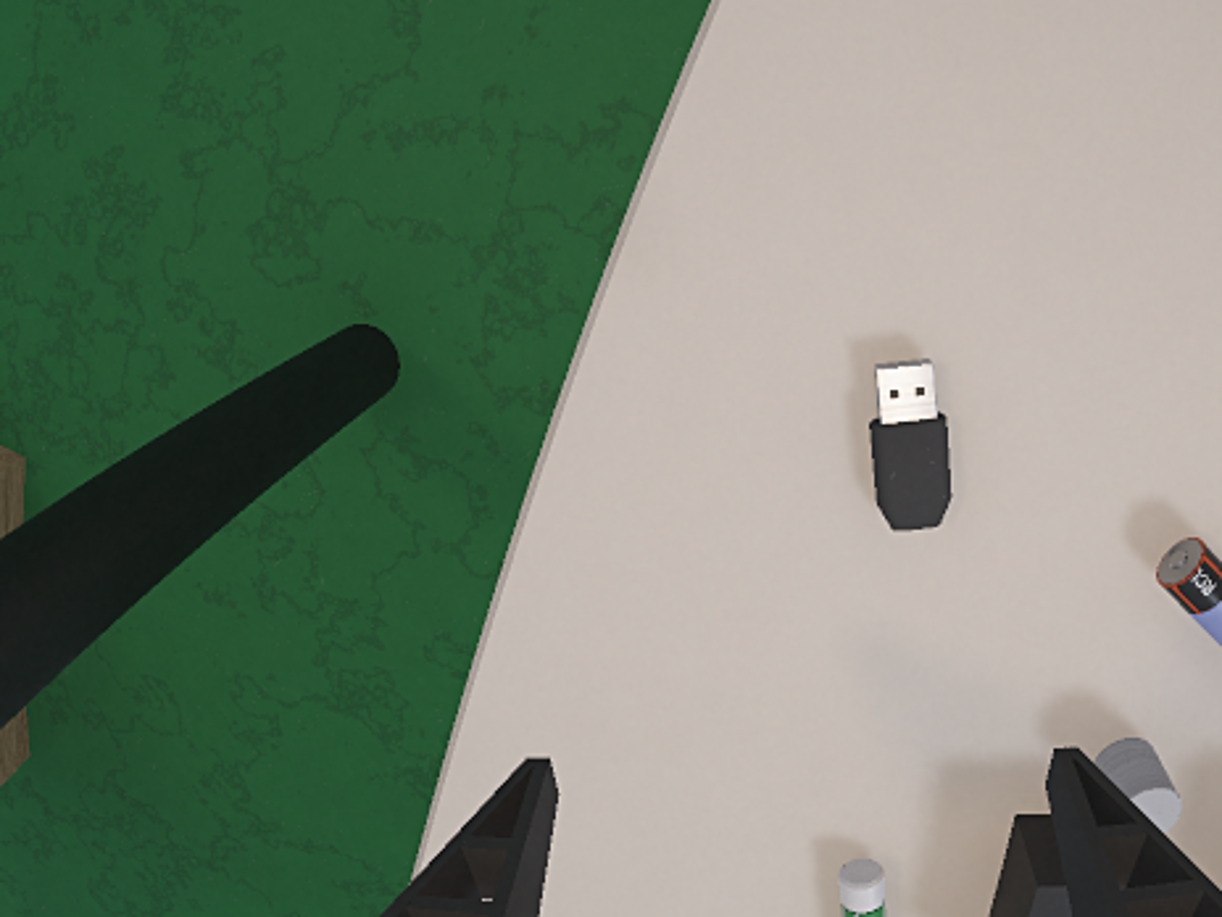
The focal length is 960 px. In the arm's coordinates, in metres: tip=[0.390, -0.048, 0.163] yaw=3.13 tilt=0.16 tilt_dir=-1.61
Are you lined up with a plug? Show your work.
Plug: pixel (909, 446)
Where the gripper would land: (792, 541)
Error right in the picture ≈ 0.025 m
Error up in the picture ≈ 0.025 m
Picture right, in the arm's axes = (cos(yaw), sin(yaw)) = (cos(3.13), sin(3.13)) = (-1.000, 0.012)
Picture up, in the arm's axes = (-sin(yaw), cos(yaw)) = (-0.012, -1.000)
Move = error right * picture right + error up * picture up = 0.025 * (-1.000, 0.012) + 0.025 * (-0.012, -1.000) = (-0.025, -0.025) m
New position = tip + move = (0.390, -0.048) + (-0.025, -0.025) = (0.365, -0.073) m
Length of the move = sqrt((-0.025)^2 + (-0.025)^2) = 0.035 m
Lined up (within 0.02 m)? 0.035 >= 0.02, so no
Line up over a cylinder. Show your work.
Cylinder: pixel (1141, 778)
Where the gripper would land: (792, 541)
Error right in the picture ≈ 0.087 m
Error up in the picture ≈ -0.060 m
Picture right, in the arm's axes = (cos(yaw), sin(yaw)) = (cos(3.13), sin(3.13)) = (-1.000, 0.012)
Picture up, in the arm's axes = (-sin(yaw), cos(yaw)) = (-0.012, -1.000)
Move = error right * picture right + error up * picture up = 0.087 * (-1.000, 0.012) + (-0.060) * (-0.012, -1.000) = (-0.086, 0.061) m
New position = tip + move = (0.390, -0.048) + (-0.086, 0.061) = (0.304, 0.013) m
Length of the move = sqrt((-0.086)^2 + 0.061^2) = 0.105 m
Lined up before the move (within 0.02 m)? 0.105 >= 0.02, so no
